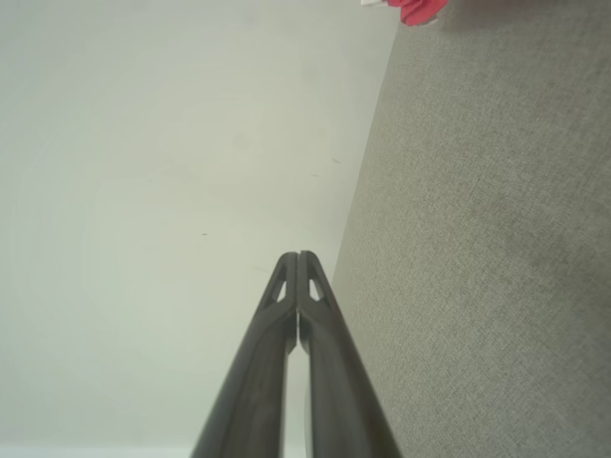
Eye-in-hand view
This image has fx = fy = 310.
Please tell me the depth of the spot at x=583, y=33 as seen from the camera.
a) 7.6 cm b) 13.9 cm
b) 13.9 cm
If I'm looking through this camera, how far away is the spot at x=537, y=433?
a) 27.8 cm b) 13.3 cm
b) 13.3 cm
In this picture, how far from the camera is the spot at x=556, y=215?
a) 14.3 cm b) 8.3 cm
a) 14.3 cm
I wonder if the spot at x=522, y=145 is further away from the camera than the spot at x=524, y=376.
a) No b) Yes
b) Yes
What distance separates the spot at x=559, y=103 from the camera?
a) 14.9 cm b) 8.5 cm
a) 14.9 cm
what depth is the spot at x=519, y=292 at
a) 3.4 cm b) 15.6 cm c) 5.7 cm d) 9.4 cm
b) 15.6 cm
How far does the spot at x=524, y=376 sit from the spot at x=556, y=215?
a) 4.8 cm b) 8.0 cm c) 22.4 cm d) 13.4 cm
b) 8.0 cm
